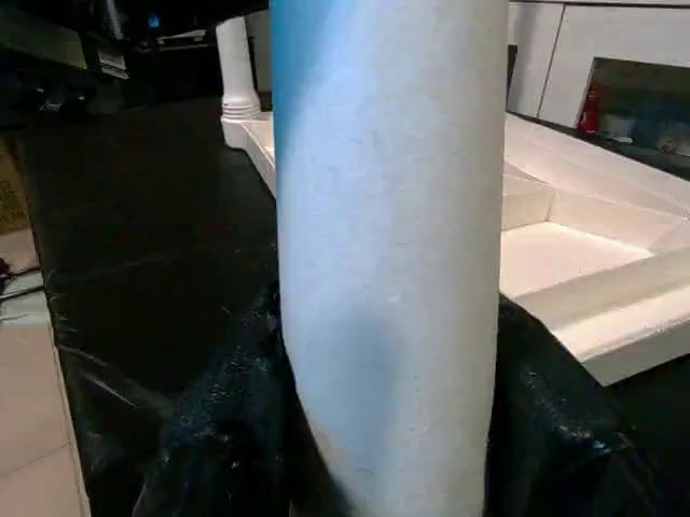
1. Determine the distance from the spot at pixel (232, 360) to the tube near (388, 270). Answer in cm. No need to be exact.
3 cm
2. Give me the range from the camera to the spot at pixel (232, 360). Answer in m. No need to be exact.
0.07 m
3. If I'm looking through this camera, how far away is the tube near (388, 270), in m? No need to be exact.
0.06 m
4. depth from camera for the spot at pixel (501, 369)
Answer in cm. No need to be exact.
8 cm
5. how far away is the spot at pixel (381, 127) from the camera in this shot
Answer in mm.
59 mm
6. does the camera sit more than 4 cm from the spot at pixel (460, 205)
yes
